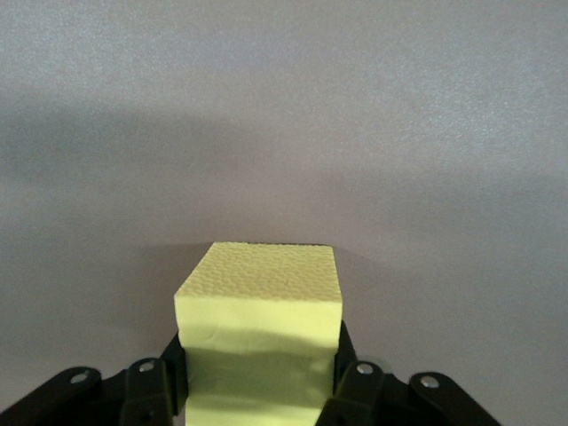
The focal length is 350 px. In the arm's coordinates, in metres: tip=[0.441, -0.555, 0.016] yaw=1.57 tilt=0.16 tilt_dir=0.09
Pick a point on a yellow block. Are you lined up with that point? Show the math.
Yellow block: at (261, 334)
Where the gripper would land: (265, 346)
Gap right in the image ≈ 0.001 m
Gap up in the image ≈ 0.029 m
Image right, in the arm's axes = (cos(yaw), sin(yaw)) = (cos(1.57), sin(1.57)) = (0.001, 1.000)
Image up, in the arm's axes = (-sin(yaw), cos(yaw)) = (-1.000, 0.001)
Move = gap right * image right + gap up * image up = 0.001 * (0.001, 1.000) + 0.029 * (-1.000, 0.001) = (-0.029, 0.001) m
Target = tip + move = (0.441, -0.555) + (-0.029, 0.001) = (0.412, -0.554) m
Distance to move = sqrt((-0.029)^2 + 0.001^2) = 0.029 m
Lined up (within 0.02 m)? 0.029 >= 0.02, so no
